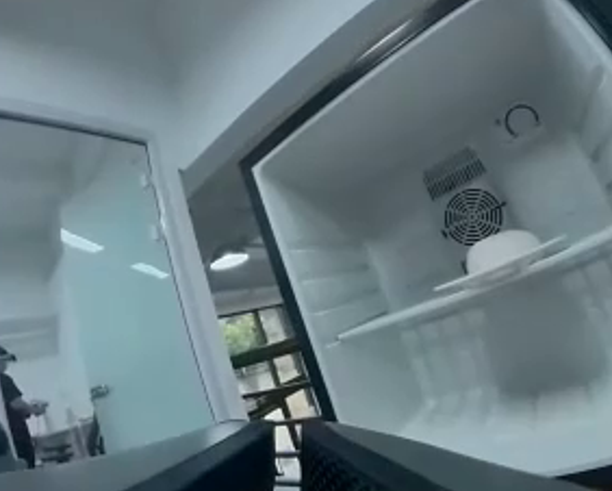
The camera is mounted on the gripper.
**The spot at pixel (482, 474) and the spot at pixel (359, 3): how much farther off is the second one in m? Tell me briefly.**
About 1.21 m.

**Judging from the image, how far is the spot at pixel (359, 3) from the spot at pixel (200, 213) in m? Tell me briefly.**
About 1.86 m, straight-line.

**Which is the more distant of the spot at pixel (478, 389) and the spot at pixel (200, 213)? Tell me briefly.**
That would be the spot at pixel (200, 213).

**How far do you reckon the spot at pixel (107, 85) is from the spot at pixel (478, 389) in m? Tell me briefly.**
Close to 2.25 m.

